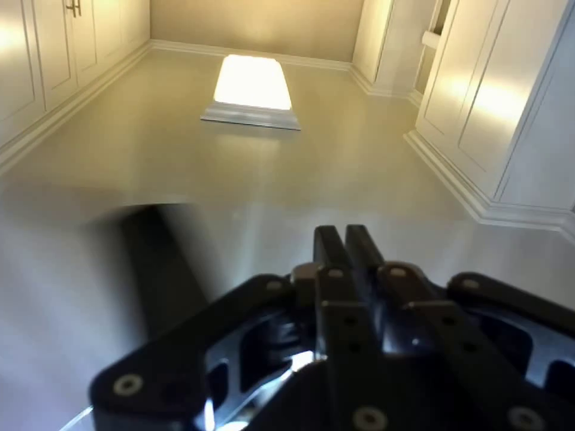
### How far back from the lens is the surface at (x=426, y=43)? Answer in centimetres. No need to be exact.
322 cm or so.

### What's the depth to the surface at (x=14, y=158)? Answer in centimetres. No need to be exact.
The surface at (x=14, y=158) sits about 157 cm away.

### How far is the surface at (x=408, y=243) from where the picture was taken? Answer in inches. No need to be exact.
58 in.

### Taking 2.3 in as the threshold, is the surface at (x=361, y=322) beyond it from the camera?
Yes

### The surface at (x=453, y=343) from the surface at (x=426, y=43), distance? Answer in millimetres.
3511 mm

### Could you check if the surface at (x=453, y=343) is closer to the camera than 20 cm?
Yes

